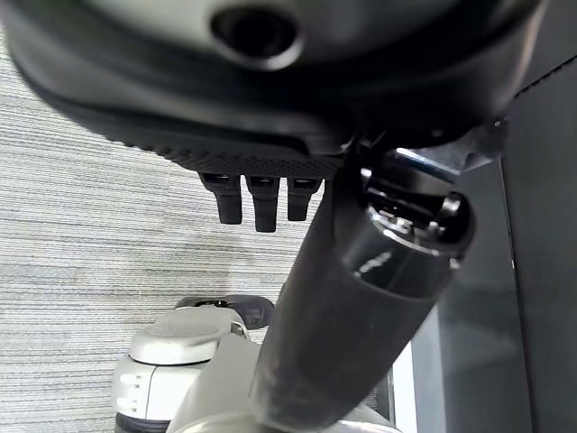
| the surface at (30, 233)/the surface at (388, 313) farther from lens | The surface at (30, 233). |
| the surface at (213, 327)/the surface at (412, 280) farther from lens | The surface at (213, 327). |
| the surface at (4, 328)/the surface at (532, 317) farther from lens | The surface at (532, 317). |
| the surface at (30, 233) to the surface at (213, 327) straight line | 420 mm. |
| the surface at (155, 186) distance from viewpoint | 541 mm. |
| true distance the surface at (412, 280) to the surface at (4, 328) | 648 mm. |
| true distance the surface at (388, 313) to the surface at (155, 186) | 575 mm. |
